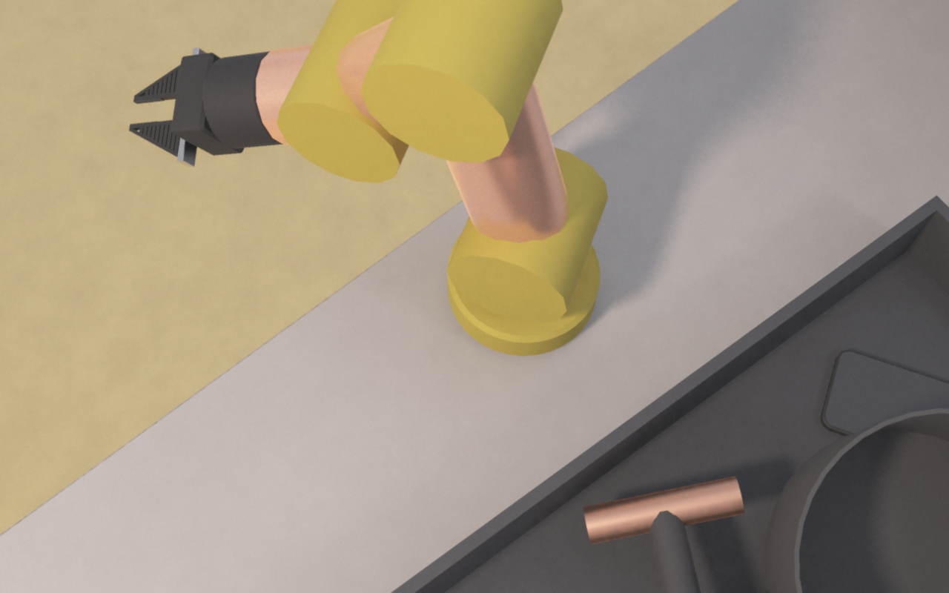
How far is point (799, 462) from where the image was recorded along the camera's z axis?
0.940 m

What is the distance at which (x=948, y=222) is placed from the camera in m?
0.950

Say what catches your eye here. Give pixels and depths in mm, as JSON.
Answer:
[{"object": "hammer", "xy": [666, 524], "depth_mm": 850}]

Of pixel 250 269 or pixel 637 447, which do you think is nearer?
pixel 637 447

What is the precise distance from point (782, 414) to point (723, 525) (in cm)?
10.4

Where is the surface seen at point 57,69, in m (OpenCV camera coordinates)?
(-0.689, -0.376, 2.013)

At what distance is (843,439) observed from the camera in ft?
2.754

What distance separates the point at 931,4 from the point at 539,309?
0.524 metres

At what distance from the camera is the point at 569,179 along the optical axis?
2.908ft

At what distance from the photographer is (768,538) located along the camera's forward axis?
86.3 centimetres

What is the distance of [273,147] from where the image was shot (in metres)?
1.955

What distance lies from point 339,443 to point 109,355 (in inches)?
37.81

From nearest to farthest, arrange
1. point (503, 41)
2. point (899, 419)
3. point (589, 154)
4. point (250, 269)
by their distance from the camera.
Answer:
point (503, 41) → point (899, 419) → point (589, 154) → point (250, 269)

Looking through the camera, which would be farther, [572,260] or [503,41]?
[572,260]

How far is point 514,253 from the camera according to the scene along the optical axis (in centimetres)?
85.6

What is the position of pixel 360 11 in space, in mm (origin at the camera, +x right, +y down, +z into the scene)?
(-80, -200, 852)

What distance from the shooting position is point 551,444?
0.946 m

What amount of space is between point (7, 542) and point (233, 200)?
1061 mm
